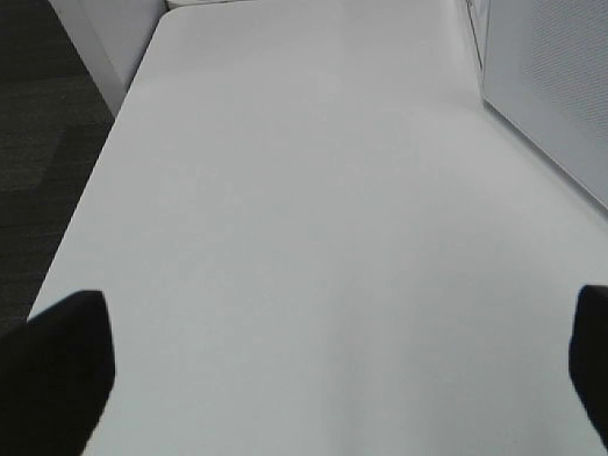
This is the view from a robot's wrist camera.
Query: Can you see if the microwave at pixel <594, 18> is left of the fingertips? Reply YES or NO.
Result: NO
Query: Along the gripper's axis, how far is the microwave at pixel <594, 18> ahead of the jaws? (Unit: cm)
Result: 26.9 centimeters forward.
